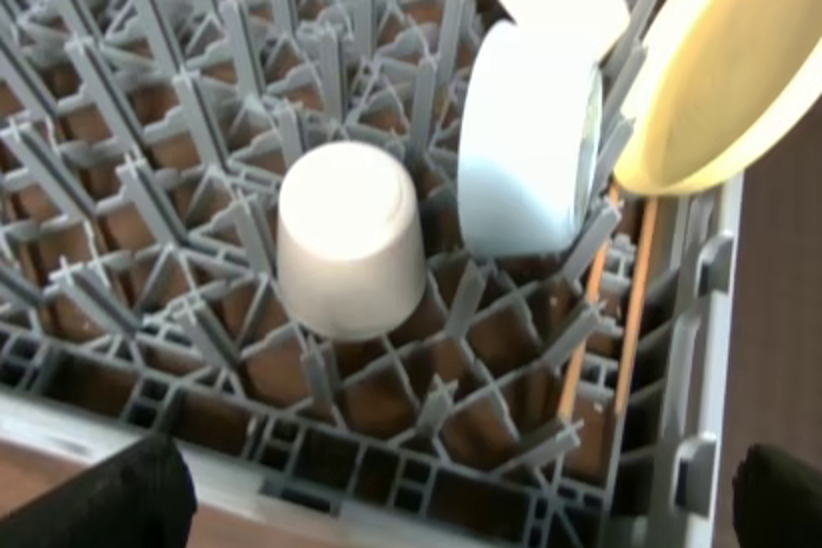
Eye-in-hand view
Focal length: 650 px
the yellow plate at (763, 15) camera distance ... 13.7 inches
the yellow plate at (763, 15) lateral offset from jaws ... right 6.4 inches
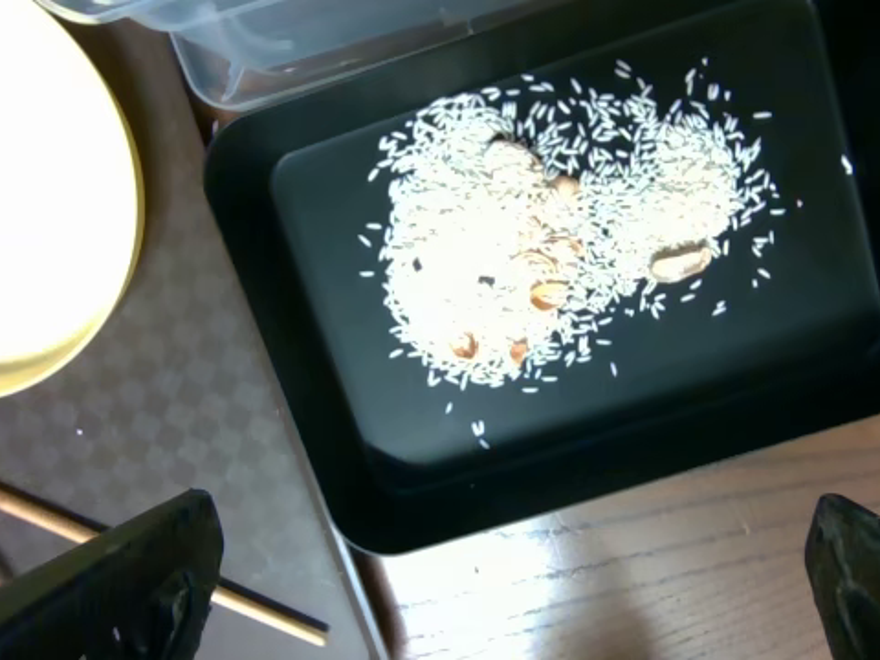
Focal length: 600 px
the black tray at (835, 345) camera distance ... 10.8 inches
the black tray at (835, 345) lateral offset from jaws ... right 5.9 inches
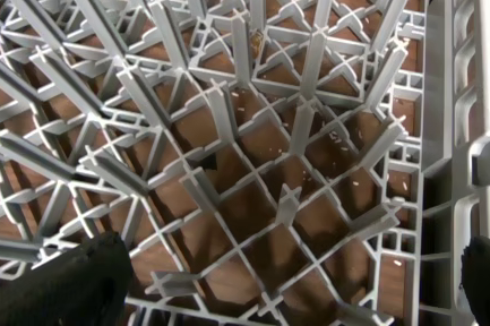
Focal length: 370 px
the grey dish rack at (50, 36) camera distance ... 11.4 inches
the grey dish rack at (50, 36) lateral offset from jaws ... left 7.7 inches
